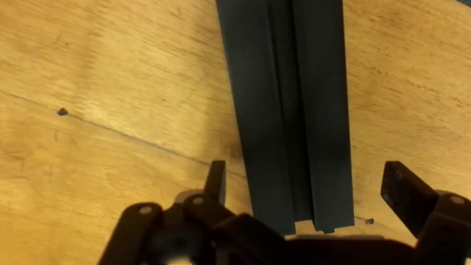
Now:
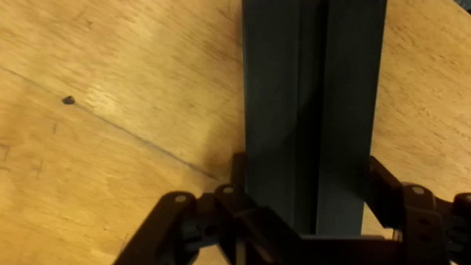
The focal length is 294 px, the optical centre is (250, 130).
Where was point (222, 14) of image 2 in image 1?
[174, 16]
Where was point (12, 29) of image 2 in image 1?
[7, 60]
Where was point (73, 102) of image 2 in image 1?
[66, 113]
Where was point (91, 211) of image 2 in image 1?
[99, 204]
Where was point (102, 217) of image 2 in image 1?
[108, 208]
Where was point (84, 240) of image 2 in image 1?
[98, 230]
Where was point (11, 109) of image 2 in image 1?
[19, 126]
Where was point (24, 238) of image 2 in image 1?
[49, 234]
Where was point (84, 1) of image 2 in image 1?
[59, 27]
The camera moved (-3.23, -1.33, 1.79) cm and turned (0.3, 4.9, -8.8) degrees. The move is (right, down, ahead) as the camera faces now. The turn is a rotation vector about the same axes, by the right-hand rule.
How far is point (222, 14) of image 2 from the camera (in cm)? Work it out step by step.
In image 1: (174, 16)
Lens distortion: small
Without the rotation = (174, 16) rotated by (-0.3, -4.9, 8.8) degrees = (166, 3)
Shift in x = 166 - 222 = -56 px
Pixels from centre = 166 - 250 = -84 px
Depth = (focal length * move right - pixels from centre * move ahead) / shift = (294 * (-3.23) - (-84) * 1.79) / (-56) = (-949.62 - (-150.36)) / (-56) = -799.26 / (-56) = 14.3 cm
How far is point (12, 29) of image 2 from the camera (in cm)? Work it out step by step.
In image 1: (7, 60)
Lens distortion: small
Without the rotation = (7, 60) rotated by (-0.3, -4.9, 8.8) degrees = (-23, 15)
Shift in x = -23 - 12 = -35 px
Pixels from centre = -23 - 250 = -273 px
Depth = (focal length * move right - pixels from centre * move ahead) / shift = (294 * (-3.23) - (-273) * 1.79) / (-35) = (-949.62 - (-488.67)) / (-35) = -460.95 / (-35) = 13.2 cm
